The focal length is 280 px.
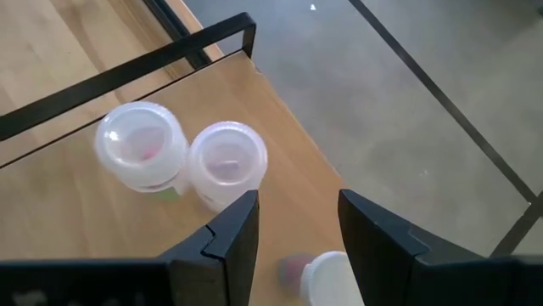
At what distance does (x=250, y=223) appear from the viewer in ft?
0.270

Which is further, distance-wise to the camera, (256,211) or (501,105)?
(501,105)

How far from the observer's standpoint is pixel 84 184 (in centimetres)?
15.2

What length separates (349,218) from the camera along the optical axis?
0.094 meters

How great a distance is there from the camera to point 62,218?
0.473 feet

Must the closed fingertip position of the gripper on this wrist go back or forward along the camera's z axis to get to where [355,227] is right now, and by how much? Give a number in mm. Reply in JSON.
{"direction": "back", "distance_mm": 20}

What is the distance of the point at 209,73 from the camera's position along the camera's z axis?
7.43 inches

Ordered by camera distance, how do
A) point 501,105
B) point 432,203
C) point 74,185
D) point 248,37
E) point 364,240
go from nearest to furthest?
point 364,240 → point 74,185 → point 248,37 → point 432,203 → point 501,105

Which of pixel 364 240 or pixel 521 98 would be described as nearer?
pixel 364 240

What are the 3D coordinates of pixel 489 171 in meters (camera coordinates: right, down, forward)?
(1.154, 0.100, 1.482)

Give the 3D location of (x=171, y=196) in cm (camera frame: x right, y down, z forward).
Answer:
(-6.1, 2.5, 16.0)

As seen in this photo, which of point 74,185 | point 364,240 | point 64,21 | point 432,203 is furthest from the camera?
point 432,203

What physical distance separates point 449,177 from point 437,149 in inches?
6.13

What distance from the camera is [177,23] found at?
34.8cm

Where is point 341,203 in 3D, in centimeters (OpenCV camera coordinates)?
(2.4, 1.9, 10.3)

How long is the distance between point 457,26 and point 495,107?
58.7cm

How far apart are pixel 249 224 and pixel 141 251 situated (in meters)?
0.100

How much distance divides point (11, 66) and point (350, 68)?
143.3 centimetres

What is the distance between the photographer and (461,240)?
131.3 centimetres

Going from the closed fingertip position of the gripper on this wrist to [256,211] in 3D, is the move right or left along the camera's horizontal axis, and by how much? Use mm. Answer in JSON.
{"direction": "left", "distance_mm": 17}

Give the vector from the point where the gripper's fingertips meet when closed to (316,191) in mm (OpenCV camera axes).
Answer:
(15, 7, 69)

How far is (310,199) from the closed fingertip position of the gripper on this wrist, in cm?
6.9

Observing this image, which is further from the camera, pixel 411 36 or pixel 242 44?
pixel 411 36

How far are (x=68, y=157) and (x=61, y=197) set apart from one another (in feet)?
0.074

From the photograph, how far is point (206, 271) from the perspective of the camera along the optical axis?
46 mm

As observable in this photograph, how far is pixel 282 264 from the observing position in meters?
0.161

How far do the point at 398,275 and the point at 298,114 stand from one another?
1.298 meters
